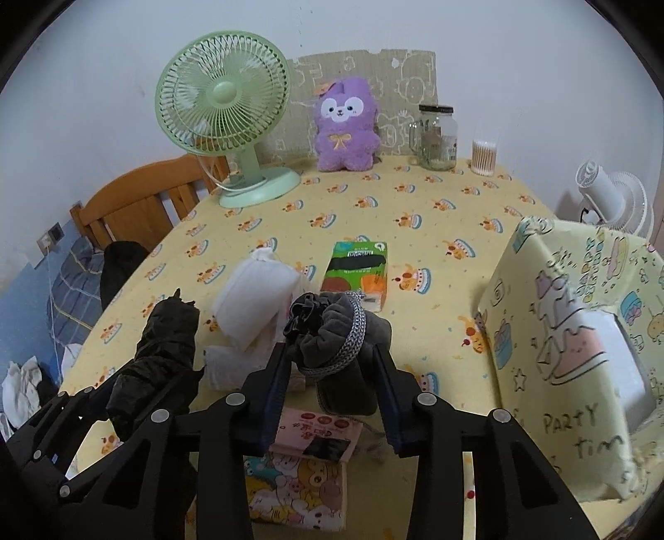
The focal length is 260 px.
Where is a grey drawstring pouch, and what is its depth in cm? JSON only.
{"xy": [330, 334], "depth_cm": 10.1}
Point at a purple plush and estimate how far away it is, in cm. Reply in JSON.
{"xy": [347, 141], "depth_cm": 44.9}
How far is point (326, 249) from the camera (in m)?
0.292
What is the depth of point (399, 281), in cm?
23.8
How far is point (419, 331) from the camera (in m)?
0.193
